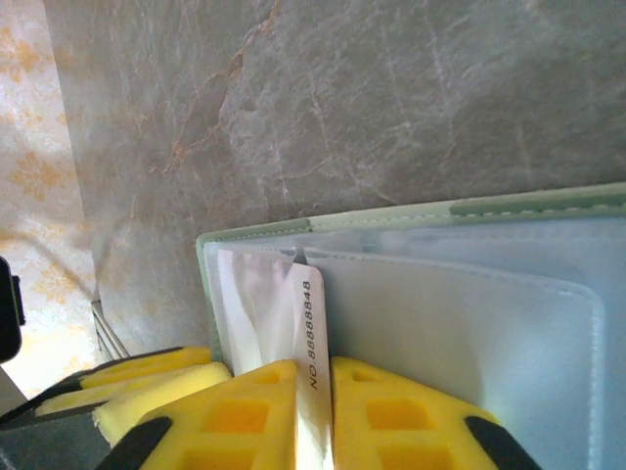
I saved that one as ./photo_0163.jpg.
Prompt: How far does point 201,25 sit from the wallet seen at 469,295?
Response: 0.126 m

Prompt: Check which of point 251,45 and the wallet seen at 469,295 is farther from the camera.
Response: point 251,45

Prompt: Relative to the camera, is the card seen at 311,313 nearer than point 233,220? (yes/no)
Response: yes

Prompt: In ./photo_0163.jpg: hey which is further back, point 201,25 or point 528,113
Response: point 201,25

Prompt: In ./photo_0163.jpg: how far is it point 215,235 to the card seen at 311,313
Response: 0.079 m

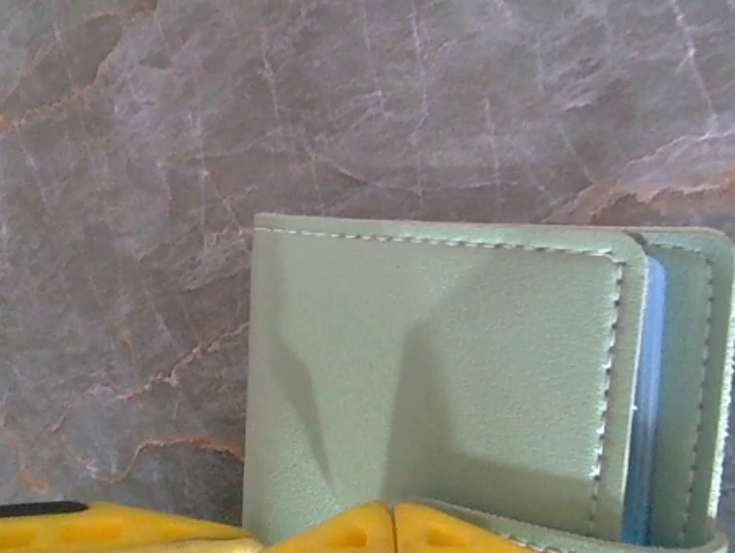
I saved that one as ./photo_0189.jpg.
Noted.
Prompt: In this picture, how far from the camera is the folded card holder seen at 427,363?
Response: 0.093 m

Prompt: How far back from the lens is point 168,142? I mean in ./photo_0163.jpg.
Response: 0.179 m

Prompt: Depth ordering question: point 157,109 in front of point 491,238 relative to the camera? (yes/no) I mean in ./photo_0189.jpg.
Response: no

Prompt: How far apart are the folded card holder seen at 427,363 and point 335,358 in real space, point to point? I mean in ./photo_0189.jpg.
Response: 0.017 m

